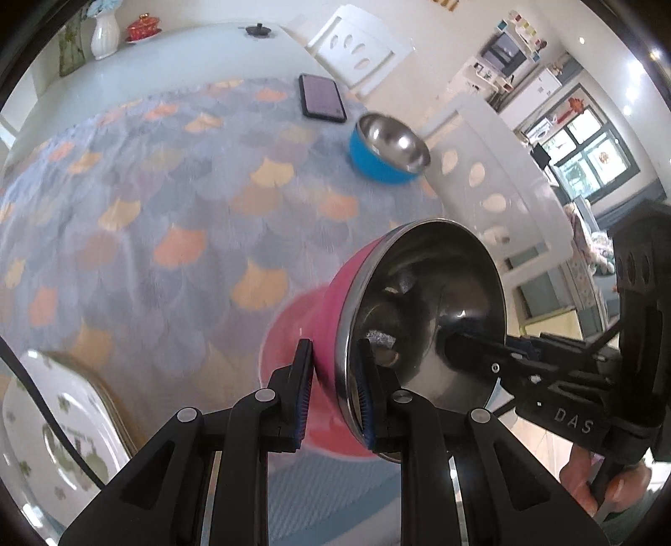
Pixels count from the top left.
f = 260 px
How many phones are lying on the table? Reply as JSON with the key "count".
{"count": 1}

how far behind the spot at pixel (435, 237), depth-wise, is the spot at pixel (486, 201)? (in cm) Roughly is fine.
27

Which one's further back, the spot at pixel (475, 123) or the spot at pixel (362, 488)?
spot at pixel (475, 123)

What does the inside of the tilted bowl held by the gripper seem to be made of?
Shiny metal, likely stainless steel

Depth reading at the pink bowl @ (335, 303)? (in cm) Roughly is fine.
10

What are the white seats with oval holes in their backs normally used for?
They are chairs, used for sitting on.

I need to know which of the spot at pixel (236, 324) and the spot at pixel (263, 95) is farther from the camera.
spot at pixel (263, 95)

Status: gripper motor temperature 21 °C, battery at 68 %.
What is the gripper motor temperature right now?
The gripper motor temperature is 21 °C.

